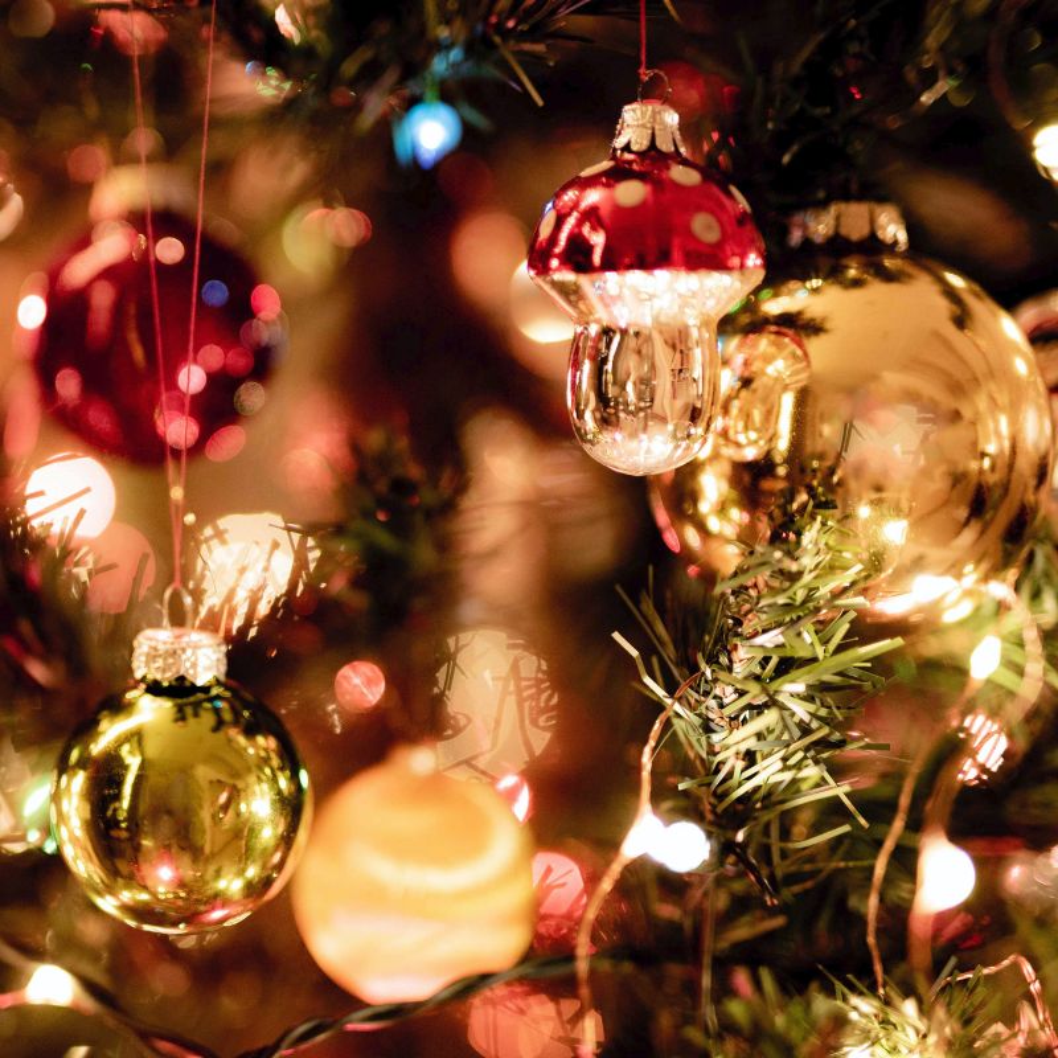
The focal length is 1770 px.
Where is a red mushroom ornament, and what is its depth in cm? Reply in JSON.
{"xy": [646, 291], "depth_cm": 34.3}
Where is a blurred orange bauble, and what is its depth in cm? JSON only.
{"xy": [413, 881], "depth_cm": 45.1}
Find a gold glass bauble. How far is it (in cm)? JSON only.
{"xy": [181, 802], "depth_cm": 37.2}
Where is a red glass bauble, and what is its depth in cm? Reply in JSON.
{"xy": [123, 340], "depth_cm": 44.9}
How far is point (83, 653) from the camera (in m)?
0.44
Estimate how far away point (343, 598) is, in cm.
45.1
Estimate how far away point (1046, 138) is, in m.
0.42
